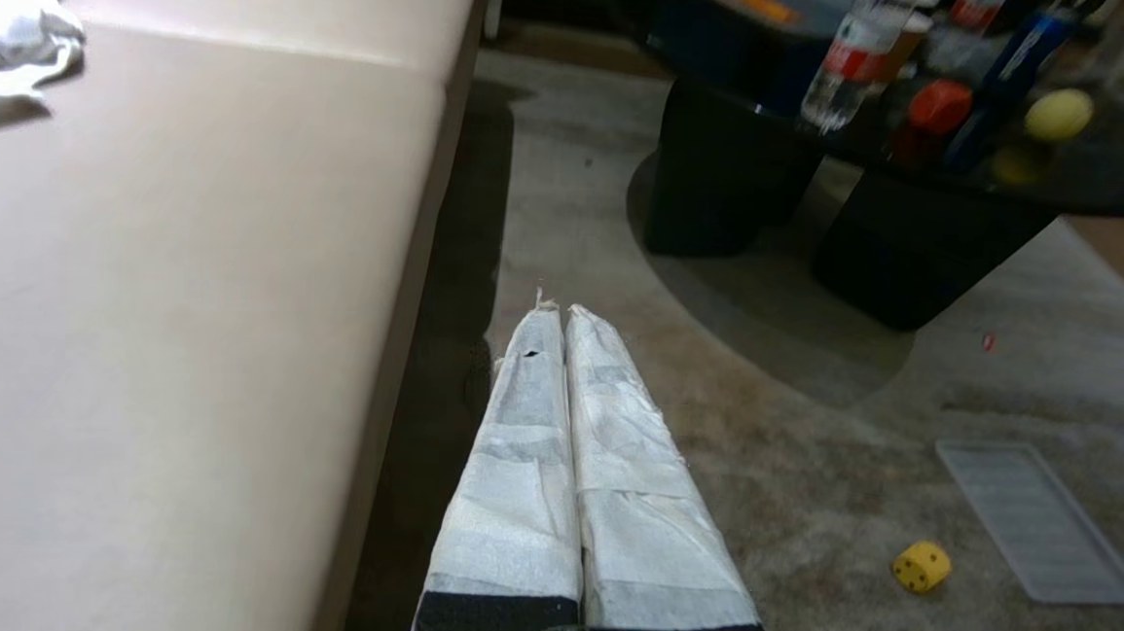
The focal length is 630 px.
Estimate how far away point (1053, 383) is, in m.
1.22
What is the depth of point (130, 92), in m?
0.60
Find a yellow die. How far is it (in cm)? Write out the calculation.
Position in the image: (920, 566)
Opposite edges: (902, 585), (942, 549)
Size in pixels = sqrt((942 - 902)^2 + (585 - 549)^2) = 54 px
Real size ≈ 7.1 cm
Distance from the camera = focal length * real size / size in pixels = 630 * 7.1 / 54 = 82.8 cm
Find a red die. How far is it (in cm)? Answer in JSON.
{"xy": [939, 104], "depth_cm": 81.6}
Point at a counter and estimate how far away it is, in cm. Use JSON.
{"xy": [1076, 184], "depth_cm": 79.5}
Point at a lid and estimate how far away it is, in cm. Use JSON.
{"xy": [1021, 515], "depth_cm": 97.1}
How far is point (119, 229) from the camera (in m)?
0.46
